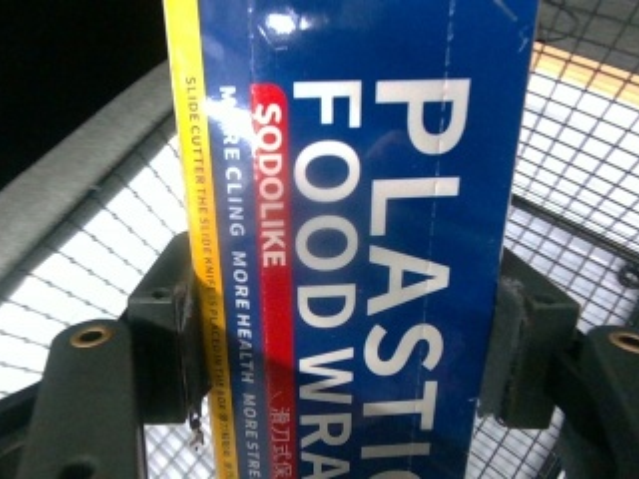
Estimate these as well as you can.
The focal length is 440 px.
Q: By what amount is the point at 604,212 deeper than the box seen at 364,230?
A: It's 228 millimeters farther away.
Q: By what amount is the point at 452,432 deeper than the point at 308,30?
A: It's 22 millimeters farther away.
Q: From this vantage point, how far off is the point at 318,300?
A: Depth: 68 millimeters.
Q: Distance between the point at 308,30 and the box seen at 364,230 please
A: That's roughly 28 millimeters.
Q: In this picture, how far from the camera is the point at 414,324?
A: I'd say 70 millimeters.
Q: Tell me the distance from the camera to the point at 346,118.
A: Roughly 60 millimeters from the viewpoint.
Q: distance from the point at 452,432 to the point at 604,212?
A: It's about 271 millimeters.
